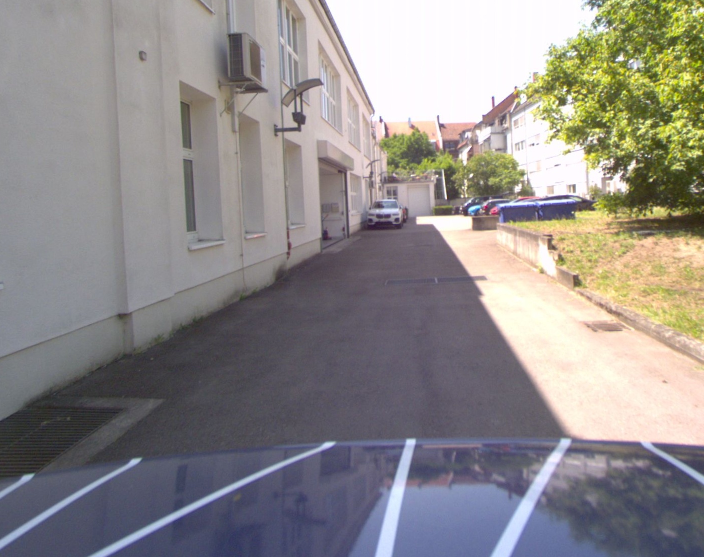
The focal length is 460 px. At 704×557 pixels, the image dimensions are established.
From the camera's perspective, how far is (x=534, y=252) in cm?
966

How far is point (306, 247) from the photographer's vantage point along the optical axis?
13.7m

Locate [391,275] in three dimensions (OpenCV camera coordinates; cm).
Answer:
(101, -8, 1111)

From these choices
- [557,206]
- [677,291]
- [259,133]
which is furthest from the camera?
[557,206]

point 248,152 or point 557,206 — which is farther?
point 557,206

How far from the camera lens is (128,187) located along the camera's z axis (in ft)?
16.9

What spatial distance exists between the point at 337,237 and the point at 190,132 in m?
14.7

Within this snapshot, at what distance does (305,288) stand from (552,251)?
17.0ft

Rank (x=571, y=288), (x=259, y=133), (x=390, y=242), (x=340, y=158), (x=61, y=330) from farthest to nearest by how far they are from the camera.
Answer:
(x=390, y=242) > (x=340, y=158) > (x=259, y=133) > (x=571, y=288) > (x=61, y=330)

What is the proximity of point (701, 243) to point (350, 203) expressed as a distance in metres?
16.3

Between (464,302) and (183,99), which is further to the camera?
(464,302)

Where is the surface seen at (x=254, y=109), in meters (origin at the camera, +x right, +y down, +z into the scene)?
(-1.89, -3.36, 9.02)

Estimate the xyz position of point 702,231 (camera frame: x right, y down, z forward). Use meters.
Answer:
(7.61, -0.96, 9.00)

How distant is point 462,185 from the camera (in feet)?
179

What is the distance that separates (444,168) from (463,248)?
4676cm

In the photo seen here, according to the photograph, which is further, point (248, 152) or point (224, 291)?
point (248, 152)

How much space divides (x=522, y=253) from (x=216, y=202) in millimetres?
7183

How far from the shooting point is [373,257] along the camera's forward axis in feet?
47.4

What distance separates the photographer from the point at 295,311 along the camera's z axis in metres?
8.03

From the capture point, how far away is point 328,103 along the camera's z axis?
60.9 ft

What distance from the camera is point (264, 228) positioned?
9618mm

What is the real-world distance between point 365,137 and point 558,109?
22638 millimetres

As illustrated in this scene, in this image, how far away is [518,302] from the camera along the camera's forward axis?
763 centimetres
